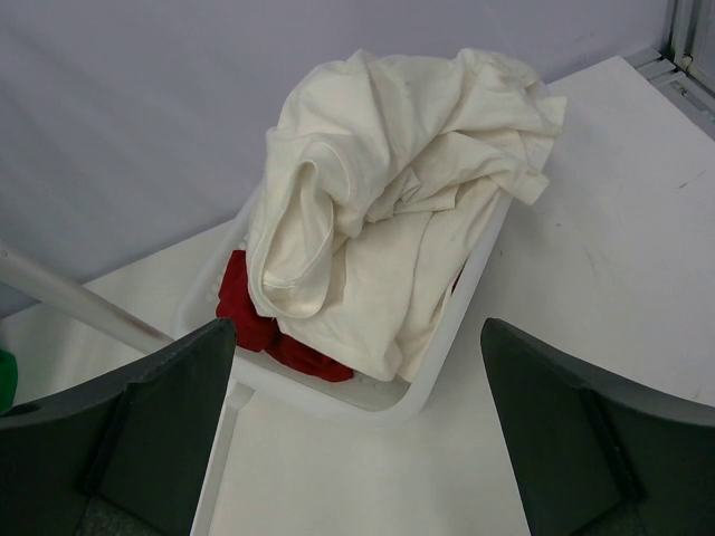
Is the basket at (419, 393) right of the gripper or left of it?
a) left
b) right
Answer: b
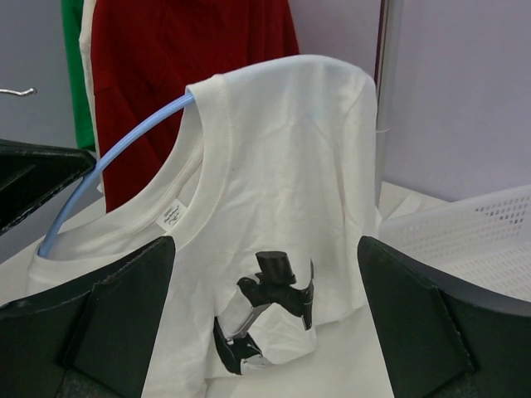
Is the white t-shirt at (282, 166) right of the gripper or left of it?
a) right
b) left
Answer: a
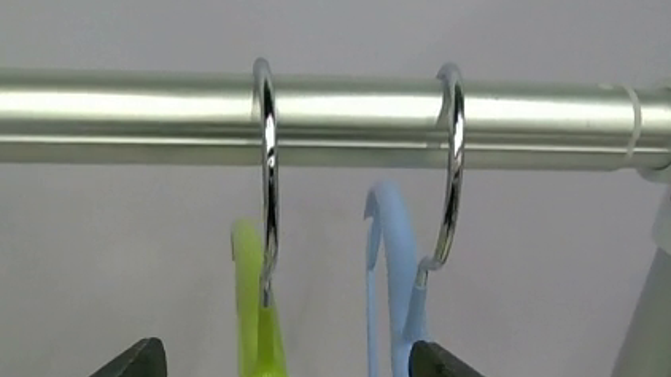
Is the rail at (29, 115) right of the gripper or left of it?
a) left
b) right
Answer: a
